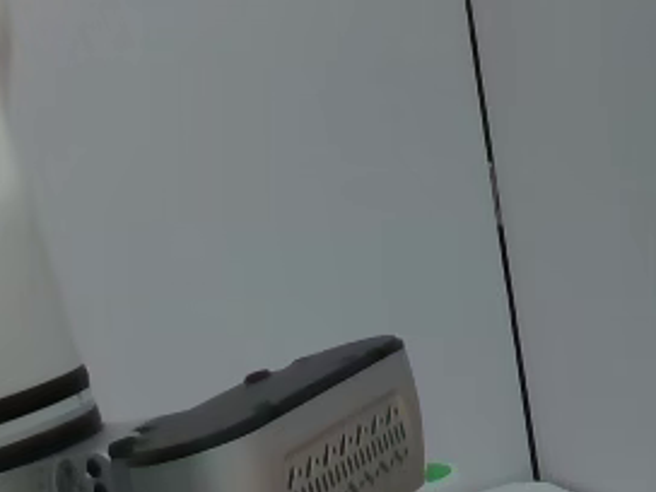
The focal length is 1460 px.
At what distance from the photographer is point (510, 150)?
0.977 meters

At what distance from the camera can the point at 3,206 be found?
1.257 ft

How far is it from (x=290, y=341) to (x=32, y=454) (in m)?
0.605

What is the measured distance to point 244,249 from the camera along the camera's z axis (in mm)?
957

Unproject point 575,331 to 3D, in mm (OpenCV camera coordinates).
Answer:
(161, 57, 948)

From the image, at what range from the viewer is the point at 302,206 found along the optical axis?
0.967 m

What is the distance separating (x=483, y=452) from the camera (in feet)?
3.368

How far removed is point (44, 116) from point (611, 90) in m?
0.343

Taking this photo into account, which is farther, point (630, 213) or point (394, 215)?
point (394, 215)

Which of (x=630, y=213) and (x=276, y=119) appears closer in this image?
(x=630, y=213)

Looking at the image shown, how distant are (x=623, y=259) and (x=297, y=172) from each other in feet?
0.741

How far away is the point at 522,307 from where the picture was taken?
1.010 meters

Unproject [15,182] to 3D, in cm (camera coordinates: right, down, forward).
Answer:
(-8.0, -1.7, 39.0)

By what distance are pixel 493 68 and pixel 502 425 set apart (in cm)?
25.3

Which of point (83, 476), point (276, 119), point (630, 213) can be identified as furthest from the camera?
point (276, 119)

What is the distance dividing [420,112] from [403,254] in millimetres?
98

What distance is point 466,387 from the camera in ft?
3.341

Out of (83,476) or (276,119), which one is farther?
(276,119)

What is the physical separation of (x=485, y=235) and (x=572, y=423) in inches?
5.61

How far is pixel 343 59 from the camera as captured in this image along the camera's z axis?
0.966m

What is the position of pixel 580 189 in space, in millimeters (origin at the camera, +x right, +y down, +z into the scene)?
(157, -35, 902)

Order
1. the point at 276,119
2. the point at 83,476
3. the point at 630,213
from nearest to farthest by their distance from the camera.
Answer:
the point at 83,476 → the point at 630,213 → the point at 276,119

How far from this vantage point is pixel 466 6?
3.246 feet
